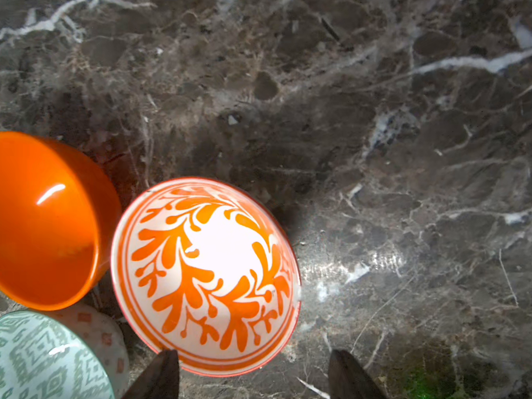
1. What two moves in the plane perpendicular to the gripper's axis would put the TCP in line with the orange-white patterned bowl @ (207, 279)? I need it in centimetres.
Shift 3.3 centimetres to the left and 4.7 centimetres down.
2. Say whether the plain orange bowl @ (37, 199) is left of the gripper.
yes
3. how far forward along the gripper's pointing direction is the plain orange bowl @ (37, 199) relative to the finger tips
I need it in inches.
About 5.0 inches along the axis.
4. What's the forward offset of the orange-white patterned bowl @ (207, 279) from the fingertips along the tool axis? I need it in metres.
Close to 0.096 metres.
